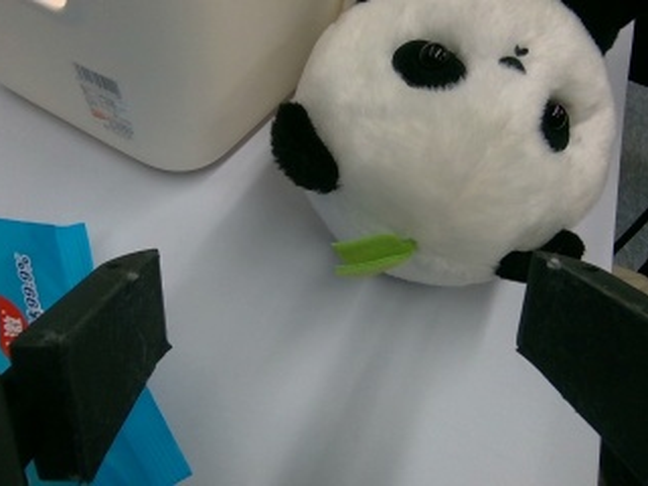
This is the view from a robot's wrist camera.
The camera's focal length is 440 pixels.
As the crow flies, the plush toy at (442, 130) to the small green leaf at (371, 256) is 0.05 metres.
